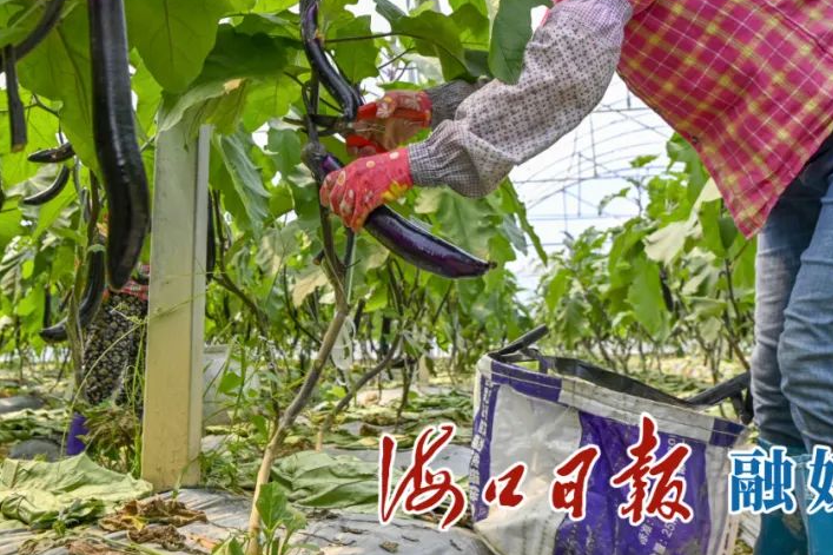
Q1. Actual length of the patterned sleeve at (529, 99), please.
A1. I'd guess 0.40 metres.

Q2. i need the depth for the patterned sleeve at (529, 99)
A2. About 1.91 metres from the camera.

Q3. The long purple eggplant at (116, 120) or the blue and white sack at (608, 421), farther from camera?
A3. The blue and white sack is farther.

